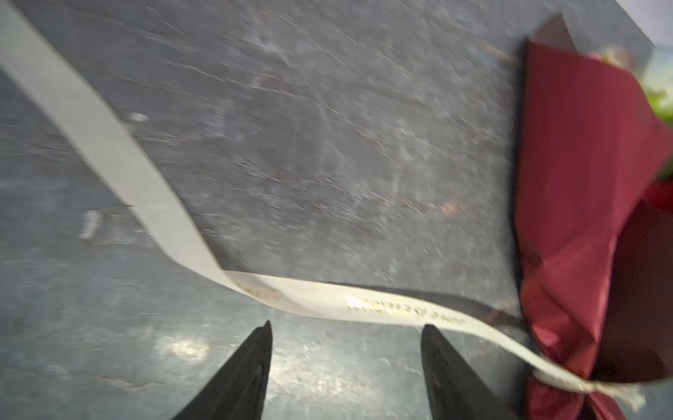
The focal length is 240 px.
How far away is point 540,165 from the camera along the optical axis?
21.6cm

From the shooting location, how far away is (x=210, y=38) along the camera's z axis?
170 millimetres

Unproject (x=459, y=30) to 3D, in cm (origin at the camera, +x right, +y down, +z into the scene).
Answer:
(12.0, -16.8, 24.0)

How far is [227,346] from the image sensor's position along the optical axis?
0.167m

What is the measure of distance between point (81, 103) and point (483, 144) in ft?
1.060

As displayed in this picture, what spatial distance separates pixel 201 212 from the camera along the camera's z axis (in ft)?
0.540

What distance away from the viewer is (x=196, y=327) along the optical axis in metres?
0.161

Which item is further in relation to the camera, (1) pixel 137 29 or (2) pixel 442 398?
(1) pixel 137 29

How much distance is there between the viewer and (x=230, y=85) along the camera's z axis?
173 mm

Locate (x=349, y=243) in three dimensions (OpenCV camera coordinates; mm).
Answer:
(7, 28, 197)

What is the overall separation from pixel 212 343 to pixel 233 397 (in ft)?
0.397

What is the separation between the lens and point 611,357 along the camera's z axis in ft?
0.636

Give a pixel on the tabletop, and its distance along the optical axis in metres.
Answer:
(183,349), 0.159 metres

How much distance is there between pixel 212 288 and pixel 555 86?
0.322 metres

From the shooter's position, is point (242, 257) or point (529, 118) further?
point (529, 118)

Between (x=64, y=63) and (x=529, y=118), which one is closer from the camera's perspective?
(x=64, y=63)

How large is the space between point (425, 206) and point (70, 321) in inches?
10.29

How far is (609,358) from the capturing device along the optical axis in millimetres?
195
